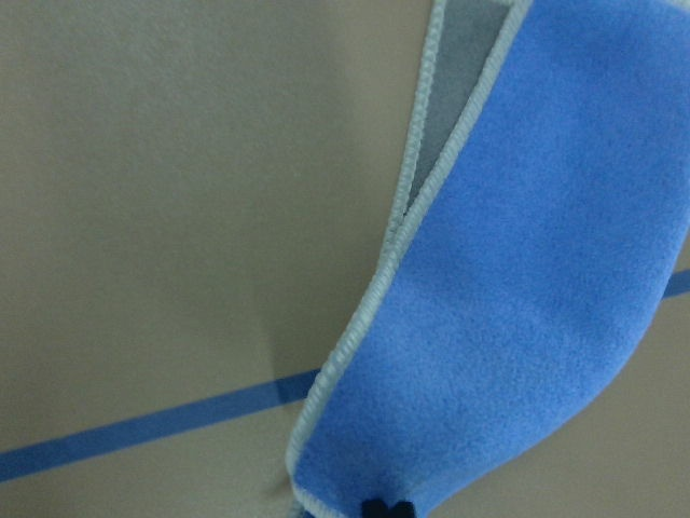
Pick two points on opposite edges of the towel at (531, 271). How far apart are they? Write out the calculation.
Actual size ~ 10.8 cm
Edges: (389, 224), (654, 312)
Apparent size = sqrt((654 - 389)**2 + (312 - 224)**2) = 279 px
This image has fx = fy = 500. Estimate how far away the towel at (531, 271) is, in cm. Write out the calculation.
Depth = focal length * actual size / apparent size = 500 * 10.8 / 279 = 19.4 cm
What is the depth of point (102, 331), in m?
0.177
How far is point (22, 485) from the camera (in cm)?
17.4
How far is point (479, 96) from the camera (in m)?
0.197
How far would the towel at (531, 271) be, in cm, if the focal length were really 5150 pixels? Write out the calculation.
Depth = focal length * actual size / apparent size = 5150 * 10.8 / 279 = 199.4 cm
